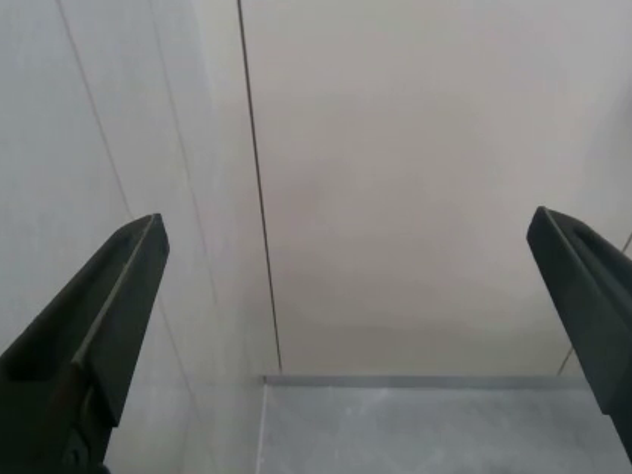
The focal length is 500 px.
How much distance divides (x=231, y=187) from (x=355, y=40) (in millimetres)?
203

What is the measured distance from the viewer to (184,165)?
1.366 feet

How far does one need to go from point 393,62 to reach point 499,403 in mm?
580

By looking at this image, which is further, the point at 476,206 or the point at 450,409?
the point at 450,409

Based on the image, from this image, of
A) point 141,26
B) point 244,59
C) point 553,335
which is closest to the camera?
point 141,26

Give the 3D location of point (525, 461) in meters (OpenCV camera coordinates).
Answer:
(0.309, 0.331, 0.718)

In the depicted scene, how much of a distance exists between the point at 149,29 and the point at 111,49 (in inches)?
2.33

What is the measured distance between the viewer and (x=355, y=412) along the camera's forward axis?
0.772 m

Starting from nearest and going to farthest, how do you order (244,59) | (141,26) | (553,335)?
1. (141,26)
2. (244,59)
3. (553,335)

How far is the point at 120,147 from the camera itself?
1.018 ft

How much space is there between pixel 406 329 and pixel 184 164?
424 mm

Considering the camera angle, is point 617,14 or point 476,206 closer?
point 617,14

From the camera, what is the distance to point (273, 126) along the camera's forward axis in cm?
49.4

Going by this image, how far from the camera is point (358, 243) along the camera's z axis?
1.947 feet

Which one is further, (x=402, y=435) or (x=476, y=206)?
(x=402, y=435)

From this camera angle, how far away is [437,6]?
41.7 centimetres

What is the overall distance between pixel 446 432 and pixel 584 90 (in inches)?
20.68

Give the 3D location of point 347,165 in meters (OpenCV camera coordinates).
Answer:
(0.033, -0.074, 0.522)

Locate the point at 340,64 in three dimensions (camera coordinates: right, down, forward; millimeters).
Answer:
(22, -156, 452)

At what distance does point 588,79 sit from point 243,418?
53.9cm

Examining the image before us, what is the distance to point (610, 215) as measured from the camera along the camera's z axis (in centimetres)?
56.3

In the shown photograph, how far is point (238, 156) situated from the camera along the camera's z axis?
519 mm

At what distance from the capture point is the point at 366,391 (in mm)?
800
